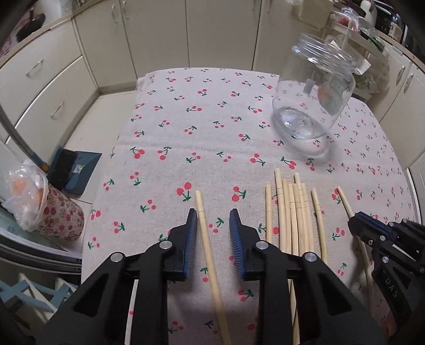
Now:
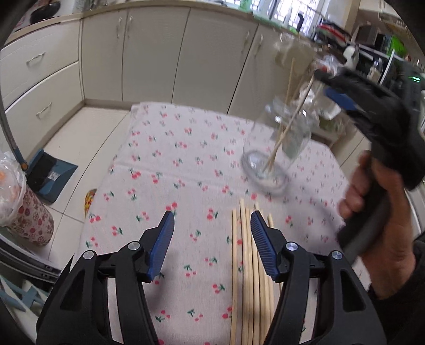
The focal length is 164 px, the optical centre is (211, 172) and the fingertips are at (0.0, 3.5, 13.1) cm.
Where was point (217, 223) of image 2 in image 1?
[245, 206]
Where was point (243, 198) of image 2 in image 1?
[279, 167]
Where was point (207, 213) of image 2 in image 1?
[232, 193]
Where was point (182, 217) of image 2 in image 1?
[198, 201]
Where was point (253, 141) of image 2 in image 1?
[283, 95]
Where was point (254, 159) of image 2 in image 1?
[288, 117]
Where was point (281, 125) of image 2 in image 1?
[315, 72]
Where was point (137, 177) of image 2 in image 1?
[141, 156]
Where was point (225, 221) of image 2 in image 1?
[256, 202]
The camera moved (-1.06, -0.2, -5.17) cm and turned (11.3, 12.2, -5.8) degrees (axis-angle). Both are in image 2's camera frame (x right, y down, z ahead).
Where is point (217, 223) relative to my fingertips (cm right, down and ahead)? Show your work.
Same point in image 1: (245, 206)
Lens distortion: small
Without the rotation = (245, 206) rotated by (-11.3, -12.2, 5.8) degrees = (205, 242)
Parallax in y = 242 - 223 = 19 px
Pixels from centre = 242 - 172 = 70 px
Depth = (focal length * move down - pixels from centre * move ahead) / parallax = (164 * (-0.2) - 70 * (-5.17)) / 19 = (-32.8 - (-361.9)) / 19 = 329.1 / 19 = 17.3 cm
Right of the camera ~ 0.6 cm
Down from the camera ~ 5.6 cm
From the fingertips = (right, down, depth) - fingertips = (0.6, 5.6, 17.3) - (0.0, 3.5, 13.1) = (0.6, 2.1, 4.2) cm
If I closed now, would that point be between the fingertips? no
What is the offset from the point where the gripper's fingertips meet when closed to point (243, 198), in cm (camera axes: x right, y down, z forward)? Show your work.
Same point in image 1: (279, 167)
Lens distortion: small
Without the rotation = (279, 167) rotated by (-11.3, -12.2, 5.8) degrees = (240, 204)
Parallax in y = 204 - 198 = 6 px, too small to triangulate
Depth ~ 21.6 cm
Right of the camera ~ 4.4 cm
Down from the camera ~ 3.4 cm
From the fingertips = (right, down, depth) - fingertips = (4.4, 3.4, 21.6) - (0.0, 3.5, 13.1) = (4.4, -0.1, 8.5) cm
If I closed now, would that point be between the fingertips? no
